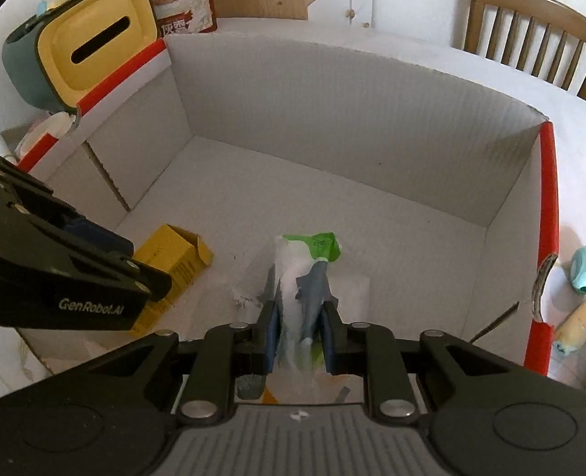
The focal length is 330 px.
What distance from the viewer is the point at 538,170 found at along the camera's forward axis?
135 millimetres

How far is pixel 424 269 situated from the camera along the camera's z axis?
0.22 metres

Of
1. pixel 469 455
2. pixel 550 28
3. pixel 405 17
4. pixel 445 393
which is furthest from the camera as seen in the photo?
pixel 405 17

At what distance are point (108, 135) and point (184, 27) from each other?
31.9 cm

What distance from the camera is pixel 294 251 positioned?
0.14 metres

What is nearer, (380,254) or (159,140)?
(380,254)

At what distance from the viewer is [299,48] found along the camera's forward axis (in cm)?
19.2

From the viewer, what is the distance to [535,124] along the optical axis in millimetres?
146

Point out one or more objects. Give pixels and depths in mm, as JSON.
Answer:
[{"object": "plastic packet", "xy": [302, 285], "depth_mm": 129}]

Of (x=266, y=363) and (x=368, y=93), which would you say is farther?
(x=368, y=93)

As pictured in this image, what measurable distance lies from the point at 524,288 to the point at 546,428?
3.44 inches

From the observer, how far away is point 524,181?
160mm

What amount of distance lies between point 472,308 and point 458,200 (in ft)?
0.26

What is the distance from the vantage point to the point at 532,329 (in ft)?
0.30

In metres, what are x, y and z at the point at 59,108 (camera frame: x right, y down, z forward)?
(-0.284, -0.155, 0.319)

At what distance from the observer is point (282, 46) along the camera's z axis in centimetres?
19.6

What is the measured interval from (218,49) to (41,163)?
0.481ft

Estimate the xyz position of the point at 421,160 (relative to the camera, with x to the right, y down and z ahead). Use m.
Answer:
(0.087, -0.052, 0.215)
